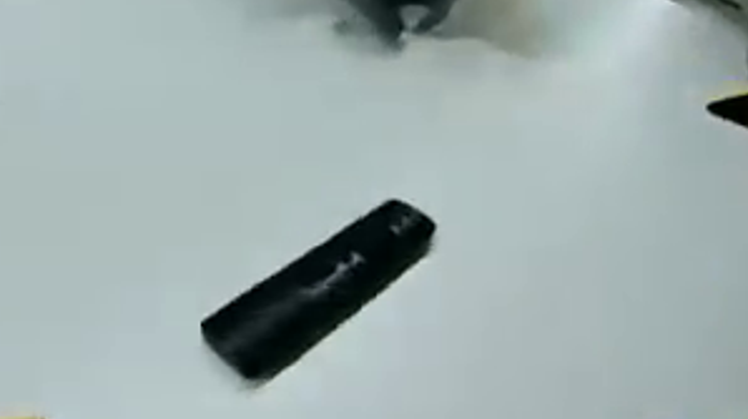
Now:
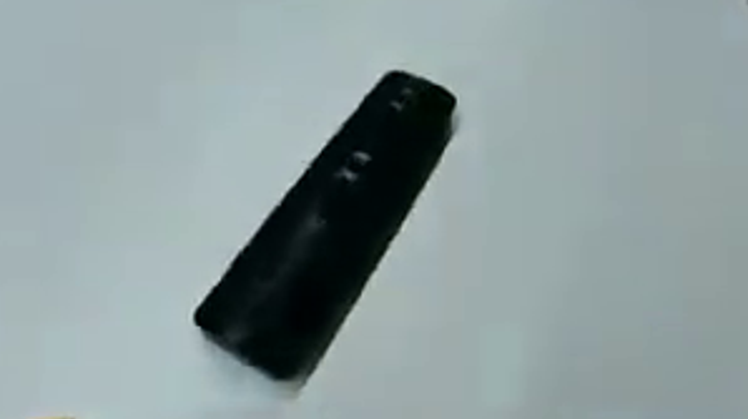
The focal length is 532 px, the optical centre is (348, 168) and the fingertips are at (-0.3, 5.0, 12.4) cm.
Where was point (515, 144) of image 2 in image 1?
[482, 264]
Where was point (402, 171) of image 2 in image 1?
[378, 273]
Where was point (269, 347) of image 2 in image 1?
[247, 353]
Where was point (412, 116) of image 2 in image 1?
[403, 238]
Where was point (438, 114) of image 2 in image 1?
[419, 237]
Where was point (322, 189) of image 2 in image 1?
[318, 269]
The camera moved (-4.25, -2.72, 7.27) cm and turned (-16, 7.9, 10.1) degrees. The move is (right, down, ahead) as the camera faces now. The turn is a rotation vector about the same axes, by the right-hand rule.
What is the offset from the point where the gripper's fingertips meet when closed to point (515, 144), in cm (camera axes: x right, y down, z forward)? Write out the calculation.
Match in image 1: (482, 264)
Lens distortion: small
Without the rotation = (482, 264) rotated by (16, -7.9, -10.1) degrees = (407, 96)
Shift in x = 407 - 515 = -108 px
Pixels from centre = 407 - 348 = 59 px
Depth = (focal length × move right - pixels from centre × move ahead) / shift = (532 × (-4.25) - 59 × 7.27) / (-108) = (-2261 - 428.93) / (-108) = -2689.93 / (-108) = 24.9 cm
Right of the camera ≈ 8.1 cm
Down from the camera ≈ -1.2 cm
Offset = (right, down, depth) - fingertips = (8.1, -1.2, 24.9) - (-0.3, 5.0, 12.4) = (8.4, -6.2, 12.5) cm
Would closing now pinch that exact spot? no
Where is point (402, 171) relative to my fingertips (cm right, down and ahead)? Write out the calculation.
Match in image 1: (378, 273)
Lens distortion: small
Without the rotation = (378, 273) rotated by (16, -7.9, -10.1) degrees = (309, 123)
Shift in x = 309 - 402 = -93 px
Pixels from centre = 309 - 348 = -39 px
Depth = (focal length × move right - pixels from centre × move ahead) / shift = (532 × (-4.25) - (-39) × 7.27) / (-93) = (-2261 - (-283.53)) / (-93) = -1977.47 / (-93) = 21.3 cm
Right of the camera = (x - centre x) × depth / focal length = (402 - 348) × 21.3 / 532 = 2.2 cm
Down from the camera = (y - centre y) × depth / focal length = (171 - 168) × 21.3 / 532 = 0.1 cm
Offset = (right, down, depth) - fingertips = (2.2, 0.1, 21.3) - (-0.3, 5.0, 12.4) = (2.5, -4.9, 8.9) cm
Would closing now pinch that exact spot? no
